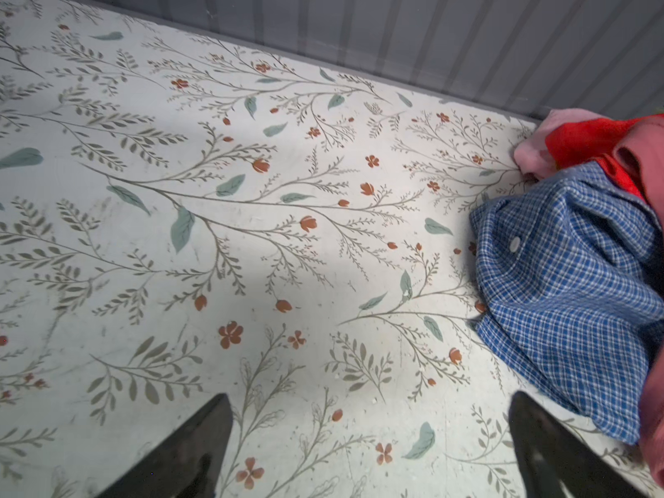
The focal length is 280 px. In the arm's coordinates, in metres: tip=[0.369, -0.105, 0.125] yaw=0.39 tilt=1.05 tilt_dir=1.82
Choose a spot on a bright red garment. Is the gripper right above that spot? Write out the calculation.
Bright red garment: pixel (586, 140)
Where the gripper would land: (326, 425)
Gap right in the image ≈ 0.260 m
Gap up in the image ≈ 0.251 m
Image right, in the arm's axes = (cos(yaw), sin(yaw)) = (cos(0.39), sin(0.39)) = (0.925, 0.380)
Image up, in the arm's axes = (-sin(yaw), cos(yaw)) = (-0.380, 0.925)
Move = gap right × image right + gap up × image up = 0.260 × (0.925, 0.380) + 0.251 × (-0.380, 0.925) = (0.145, 0.331) m
Goal = tip + move = (0.369, -0.105) + (0.145, 0.331) = (0.514, 0.226) m
Length of the move = √(0.145² + 0.331²) = 0.361 m
Lined up (within 0.02 m)? 0.361 ≥ 0.02, so no
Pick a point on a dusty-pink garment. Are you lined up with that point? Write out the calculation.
Dusty-pink garment: pixel (533, 159)
Where the gripper would land: (326, 425)
Gap right in the image ≈ 0.244 m
Gap up in the image ≈ 0.275 m
Image right, in the arm's axes = (cos(yaw), sin(yaw)) = (cos(0.39), sin(0.39)) = (0.925, 0.380)
Image up, in the arm's axes = (-sin(yaw), cos(yaw)) = (-0.380, 0.925)
Move = gap right × image right + gap up × image up = 0.244 × (0.925, 0.380) + 0.275 × (-0.380, 0.925) = (0.121, 0.347) m
Goal = tip + move = (0.369, -0.105) + (0.121, 0.347) = (0.490, 0.242) m
Length of the move = √(0.121² + 0.347²) = 0.367 m
Lined up (within 0.02 m)? 0.367 ≥ 0.02, so no
